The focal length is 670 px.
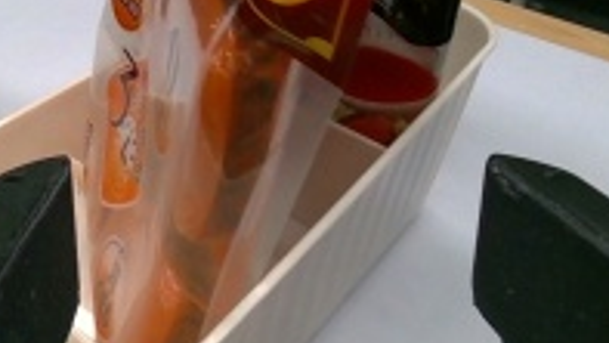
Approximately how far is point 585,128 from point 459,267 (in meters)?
0.141

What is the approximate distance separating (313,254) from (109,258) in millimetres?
79

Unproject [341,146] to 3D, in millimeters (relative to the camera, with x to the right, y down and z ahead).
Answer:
(13, -9, 257)

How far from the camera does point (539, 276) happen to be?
8.7 cm

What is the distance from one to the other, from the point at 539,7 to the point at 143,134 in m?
1.896

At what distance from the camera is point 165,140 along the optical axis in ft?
0.569

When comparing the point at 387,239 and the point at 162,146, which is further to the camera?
the point at 387,239

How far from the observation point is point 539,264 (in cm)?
8.8

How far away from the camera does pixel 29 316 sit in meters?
0.075

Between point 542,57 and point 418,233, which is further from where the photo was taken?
point 542,57

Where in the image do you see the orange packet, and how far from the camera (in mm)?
[230,94], 138 mm

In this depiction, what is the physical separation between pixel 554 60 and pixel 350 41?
35.7 cm

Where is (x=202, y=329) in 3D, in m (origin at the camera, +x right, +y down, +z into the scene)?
(-0.027, 0.041, 0.175)

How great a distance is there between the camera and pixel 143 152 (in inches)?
7.82

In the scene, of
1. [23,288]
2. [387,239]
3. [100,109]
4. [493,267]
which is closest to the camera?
[23,288]

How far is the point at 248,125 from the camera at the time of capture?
0.138 meters

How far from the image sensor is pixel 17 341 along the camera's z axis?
7.2cm

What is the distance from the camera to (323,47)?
118 millimetres

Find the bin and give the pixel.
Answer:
[307,295]
